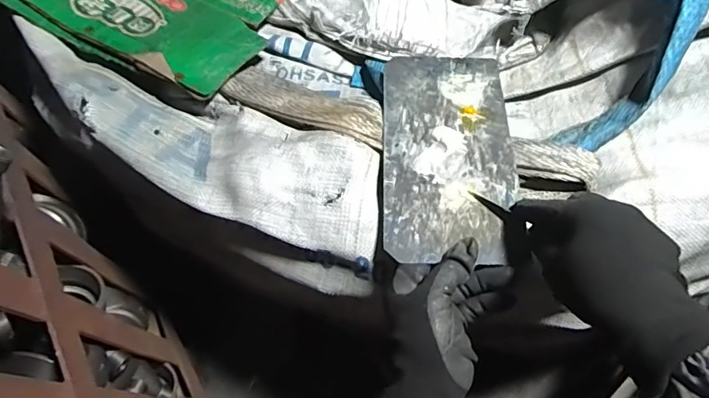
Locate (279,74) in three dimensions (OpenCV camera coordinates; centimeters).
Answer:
(-8.7, -14.5, 55.8)

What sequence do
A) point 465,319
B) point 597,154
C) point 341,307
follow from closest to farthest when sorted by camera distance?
point 465,319
point 597,154
point 341,307

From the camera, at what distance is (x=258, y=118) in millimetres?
480

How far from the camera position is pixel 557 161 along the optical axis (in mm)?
428

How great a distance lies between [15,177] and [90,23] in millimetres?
171

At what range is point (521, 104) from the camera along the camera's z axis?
1.708ft

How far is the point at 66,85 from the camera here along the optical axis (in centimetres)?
44.6

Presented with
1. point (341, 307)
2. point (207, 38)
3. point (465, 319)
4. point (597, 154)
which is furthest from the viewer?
point (341, 307)

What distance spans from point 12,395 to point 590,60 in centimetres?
55.1

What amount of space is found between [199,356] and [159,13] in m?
0.57

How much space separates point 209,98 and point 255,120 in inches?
2.04

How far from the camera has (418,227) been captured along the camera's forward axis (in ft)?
1.31

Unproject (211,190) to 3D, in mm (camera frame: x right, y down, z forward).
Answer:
(-132, -7, 442)

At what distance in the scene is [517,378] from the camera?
2.724 feet

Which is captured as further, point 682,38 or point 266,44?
point 266,44

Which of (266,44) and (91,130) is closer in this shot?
(91,130)

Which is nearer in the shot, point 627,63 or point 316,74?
point 627,63

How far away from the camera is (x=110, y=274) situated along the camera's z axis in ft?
1.95

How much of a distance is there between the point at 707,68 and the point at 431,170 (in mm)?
259

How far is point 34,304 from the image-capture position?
0.38 m

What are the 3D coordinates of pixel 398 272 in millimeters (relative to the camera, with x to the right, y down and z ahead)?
(35, 59, 379)

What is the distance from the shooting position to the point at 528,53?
0.54 m

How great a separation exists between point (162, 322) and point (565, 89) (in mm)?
644
